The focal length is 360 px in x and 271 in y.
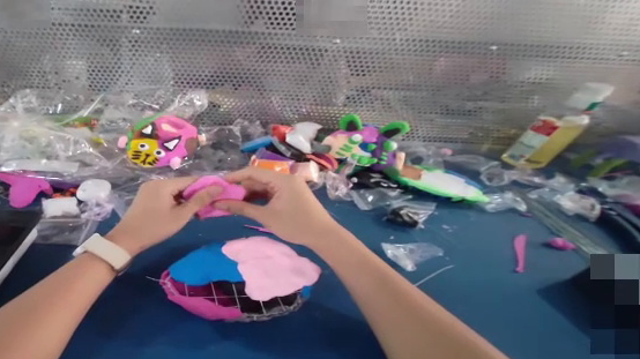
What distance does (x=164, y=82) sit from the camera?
866 mm

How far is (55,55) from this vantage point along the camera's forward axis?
93.1cm

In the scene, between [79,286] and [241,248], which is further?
[241,248]

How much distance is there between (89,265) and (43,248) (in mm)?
145

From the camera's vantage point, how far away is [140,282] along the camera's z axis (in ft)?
1.176

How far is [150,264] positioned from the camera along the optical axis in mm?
393

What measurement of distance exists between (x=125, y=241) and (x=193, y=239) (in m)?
0.123

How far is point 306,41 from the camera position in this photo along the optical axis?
117.1 cm

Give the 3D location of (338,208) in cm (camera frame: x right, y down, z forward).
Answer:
(2.5, 6.1, 62.1)

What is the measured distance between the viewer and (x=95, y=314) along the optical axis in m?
0.311

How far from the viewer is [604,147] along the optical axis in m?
0.885

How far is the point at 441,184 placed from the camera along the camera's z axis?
0.710 meters

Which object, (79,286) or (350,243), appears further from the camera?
(350,243)

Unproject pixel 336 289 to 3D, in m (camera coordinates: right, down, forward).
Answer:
(0.016, 0.156, 0.408)

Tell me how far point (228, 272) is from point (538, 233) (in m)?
0.507

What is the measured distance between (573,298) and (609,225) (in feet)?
0.741

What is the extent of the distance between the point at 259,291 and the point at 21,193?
393 millimetres

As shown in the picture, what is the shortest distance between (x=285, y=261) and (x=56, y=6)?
4.444ft

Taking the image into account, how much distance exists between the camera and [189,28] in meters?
1.138

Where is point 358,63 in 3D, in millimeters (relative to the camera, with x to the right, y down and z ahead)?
(91, -429, 1158)
